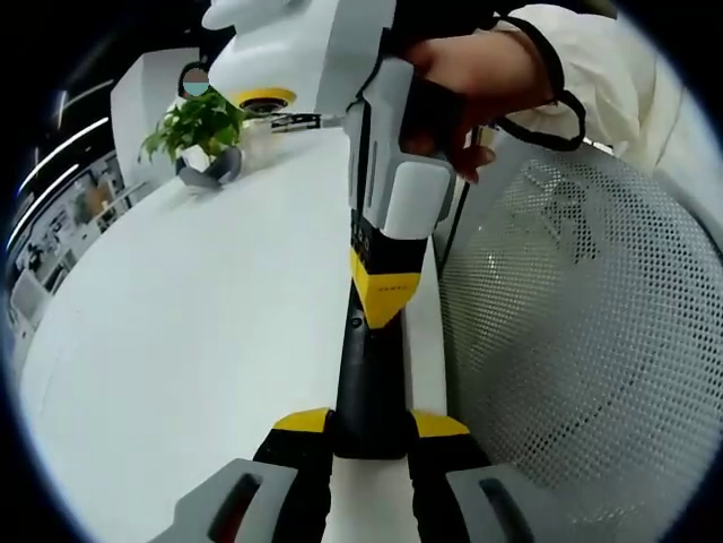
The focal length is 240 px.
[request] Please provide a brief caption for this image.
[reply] Handheld grippers at a white table
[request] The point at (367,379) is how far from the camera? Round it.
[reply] ~5 in
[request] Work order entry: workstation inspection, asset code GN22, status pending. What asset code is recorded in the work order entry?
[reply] The asset code recorded in the entry is GN22.
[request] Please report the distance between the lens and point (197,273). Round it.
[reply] ~9 in
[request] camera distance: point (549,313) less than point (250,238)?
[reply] Yes
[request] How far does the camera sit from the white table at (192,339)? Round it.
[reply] ~6 in
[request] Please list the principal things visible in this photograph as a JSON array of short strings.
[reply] ["white table", "green potted plant", "slim black object", "gripper with yellow-tipped jaws", "second handheld device with yellow tips", "human hand", "white sleeve", "perforated grey surface"]
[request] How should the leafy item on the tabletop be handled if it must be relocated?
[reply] It should be held by its pot and kept upright, so that the leaves are not damaged.
